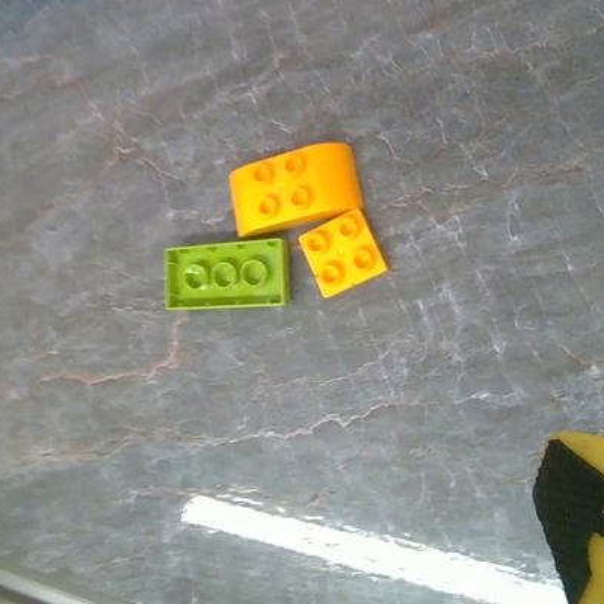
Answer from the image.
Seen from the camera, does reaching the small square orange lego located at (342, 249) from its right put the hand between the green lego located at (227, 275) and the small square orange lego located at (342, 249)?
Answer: no
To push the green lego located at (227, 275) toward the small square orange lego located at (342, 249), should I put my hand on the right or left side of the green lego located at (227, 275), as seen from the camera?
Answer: left
